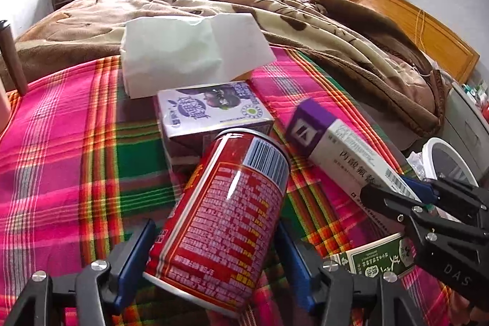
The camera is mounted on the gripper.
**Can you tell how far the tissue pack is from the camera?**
Somewhere near 17.6 cm.

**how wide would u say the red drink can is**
Around 4.5 cm, I'd say.

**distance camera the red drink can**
It's roughly 8.8 cm from the lens.

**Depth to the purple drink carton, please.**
The purple drink carton sits about 13.7 cm away.

